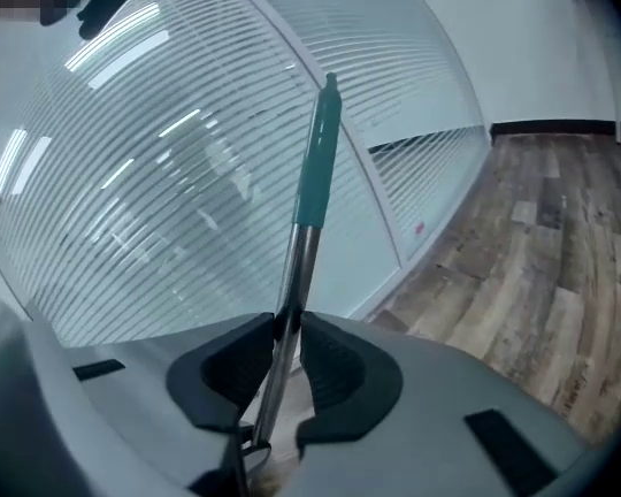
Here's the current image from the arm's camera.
pixel (230, 150) distance to camera (meters):
0.279
more distant of pixel (163, 264) / pixel (407, 94):
pixel (407, 94)
pixel of the handle:
(294, 280)
teal grip in frame:
True
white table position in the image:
Not visible
